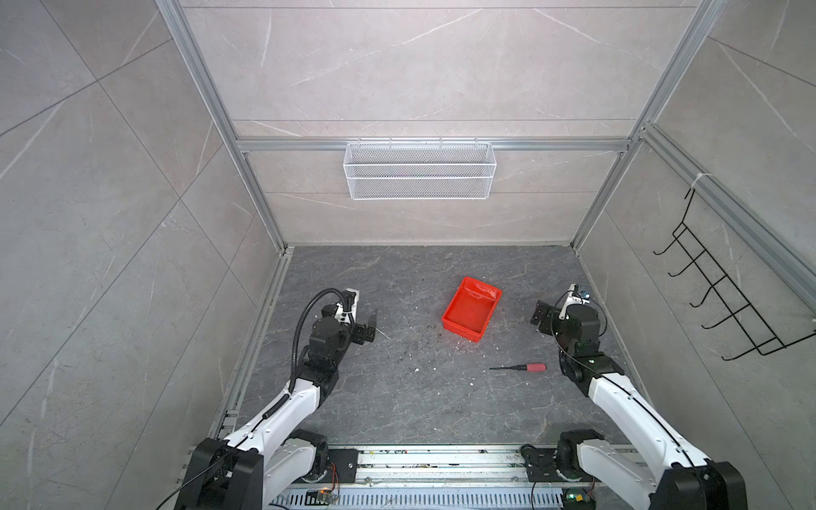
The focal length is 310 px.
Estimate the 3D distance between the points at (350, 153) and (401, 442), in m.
0.823
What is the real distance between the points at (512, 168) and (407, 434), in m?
0.858
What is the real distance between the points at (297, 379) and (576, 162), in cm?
102.2
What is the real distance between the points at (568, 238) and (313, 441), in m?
1.155
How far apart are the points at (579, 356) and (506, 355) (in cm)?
31.6
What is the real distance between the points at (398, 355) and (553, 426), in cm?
45.9
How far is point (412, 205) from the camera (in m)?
1.130
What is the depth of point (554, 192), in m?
1.087
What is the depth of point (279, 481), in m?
0.532
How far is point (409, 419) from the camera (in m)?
0.823
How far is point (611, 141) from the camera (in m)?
0.937
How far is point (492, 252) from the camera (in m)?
1.218
